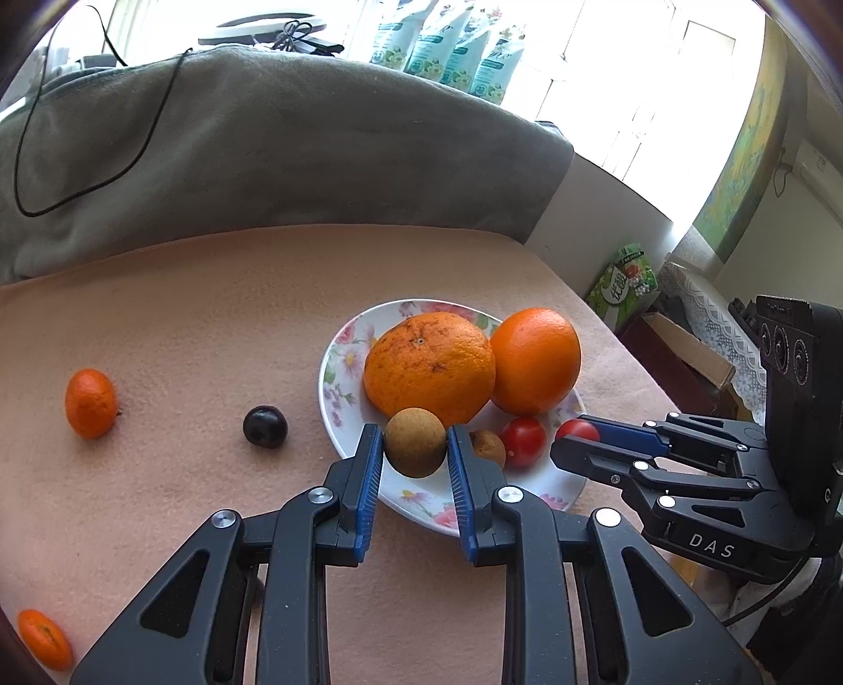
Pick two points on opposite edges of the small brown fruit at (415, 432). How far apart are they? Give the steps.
True size ~ 2.7 cm
Endpoints: (415, 408), (415, 478)
Size in the image = 478 - 408 = 70 px
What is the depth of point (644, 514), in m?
0.092
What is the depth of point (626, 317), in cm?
65.5
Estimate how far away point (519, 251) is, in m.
0.437
